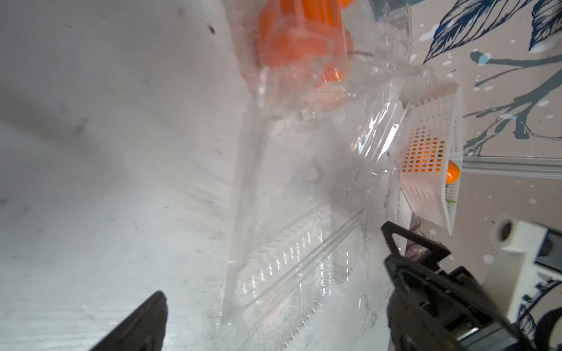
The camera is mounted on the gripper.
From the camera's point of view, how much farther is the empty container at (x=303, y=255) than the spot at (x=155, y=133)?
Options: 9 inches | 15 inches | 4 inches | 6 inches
6 inches
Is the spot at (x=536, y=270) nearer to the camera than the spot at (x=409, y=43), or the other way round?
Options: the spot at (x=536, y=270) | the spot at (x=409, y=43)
the spot at (x=536, y=270)
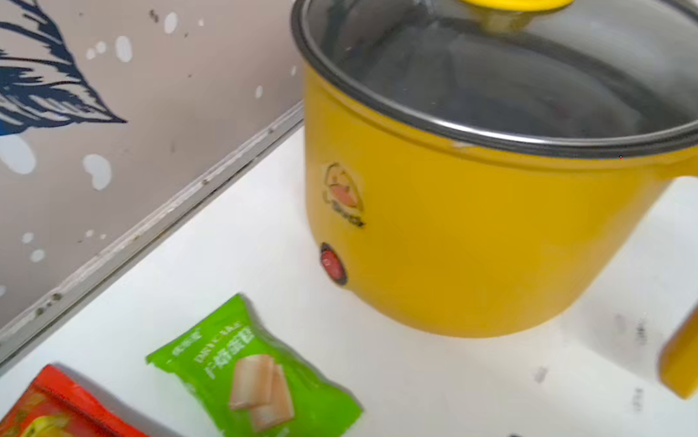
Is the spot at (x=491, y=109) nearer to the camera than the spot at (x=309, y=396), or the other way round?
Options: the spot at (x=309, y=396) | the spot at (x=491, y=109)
the spot at (x=491, y=109)
